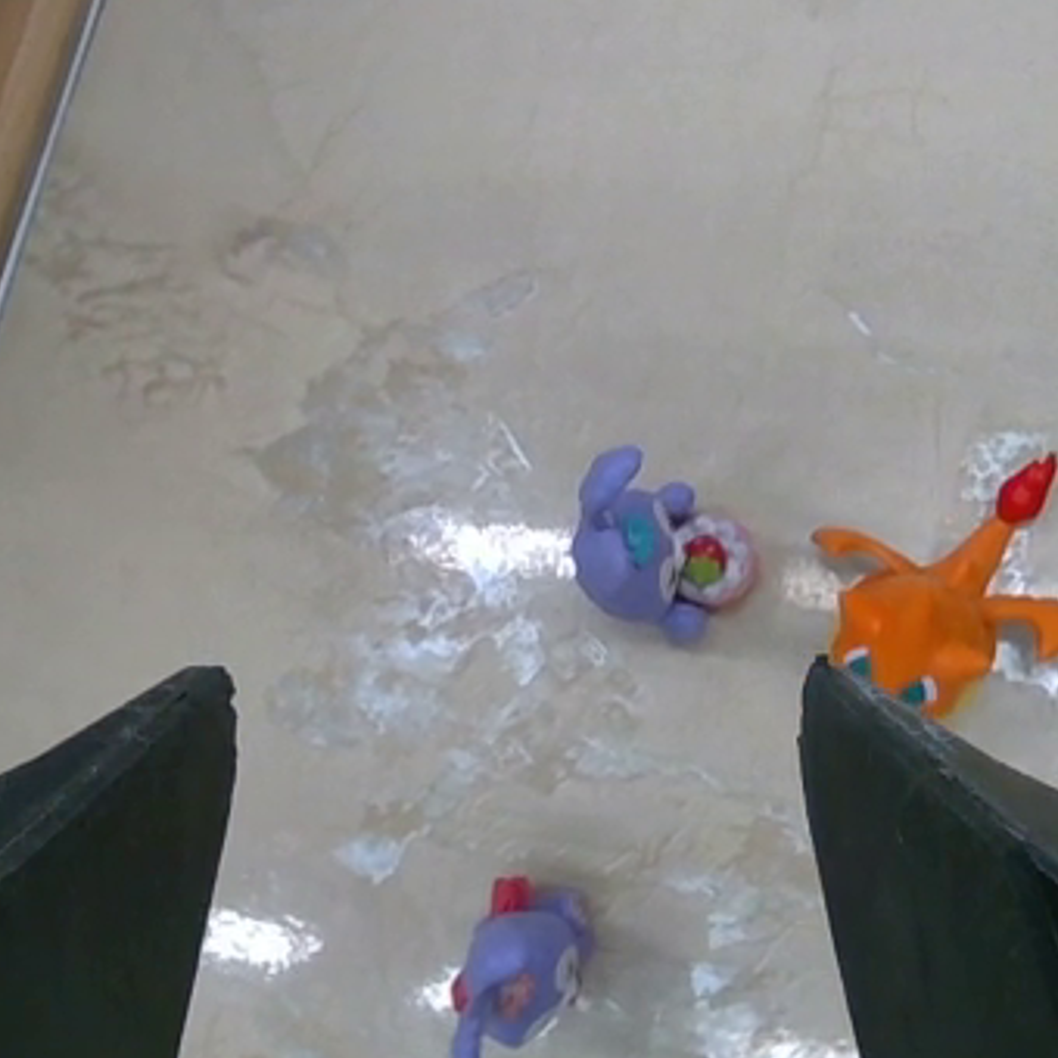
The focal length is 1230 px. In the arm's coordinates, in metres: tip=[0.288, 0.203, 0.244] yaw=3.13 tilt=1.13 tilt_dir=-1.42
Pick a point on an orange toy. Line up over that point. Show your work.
Orange toy: pixel (931, 617)
Spot straight below the gripper: (764, 771)
Gap right in the picture ~ 0.050 m
Gap up in the picture ~ 0.033 m
Picture right, in the arm's axes = (cos(yaw), sin(yaw)) = (cos(3.13), sin(3.13)) = (-1.000, 0.012)
Picture up, in the arm's axes = (-sin(yaw), cos(yaw)) = (-0.012, -1.000)
Move = gap right * picture right + gap up * picture up = 0.050 * (-1.000, 0.012) + 0.033 * (-0.012, -1.000) = (-0.050, -0.032) m
Goal = tip + move = (0.288, 0.203) + (-0.050, -0.032) = (0.238, 0.171) m
Distance to move = sqrt((-0.050)**2 + (-0.032)**2) = 0.059 m
Lined up before moving (within 0.02 m)? 0.059 >= 0.02, so no
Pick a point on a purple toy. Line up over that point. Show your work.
Purple toy: pixel (521, 966)
Spot straight below the gripper: (764, 771)
Gap right in the picture ~ -0.048 m
Gap up in the picture ~ -0.049 m
Picture right, in the arm's axes = (cos(yaw), sin(yaw)) = (cos(3.13), sin(3.13)) = (-1.000, 0.012)
Picture up, in the arm's axes = (-sin(yaw), cos(yaw)) = (-0.012, -1.000)
Move = gap right * picture right + gap up * picture up = -0.048 * (-1.000, 0.012) + (-0.049) * (-0.012, -1.000) = (0.049, 0.048) m
Goal = tip + move = (0.288, 0.203) + (0.049, 0.048) = (0.337, 0.251) m
Distance to move = sqrt(0.049**2 + 0.048**2) = 0.069 m
Lined up before moving (within 0.02 m)? 0.069 >= 0.02, so no
